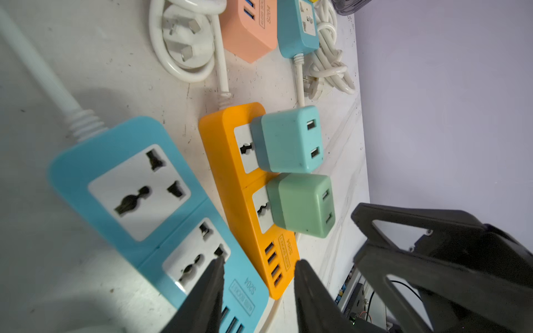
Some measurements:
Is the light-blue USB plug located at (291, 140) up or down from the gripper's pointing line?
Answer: up
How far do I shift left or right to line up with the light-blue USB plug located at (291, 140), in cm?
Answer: 1.9 right
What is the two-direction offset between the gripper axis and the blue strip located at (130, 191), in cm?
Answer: 6.3 left / 3.7 up
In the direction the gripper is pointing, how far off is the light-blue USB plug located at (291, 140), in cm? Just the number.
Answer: 5.5
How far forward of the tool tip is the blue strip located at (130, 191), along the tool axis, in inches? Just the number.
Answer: 0.5
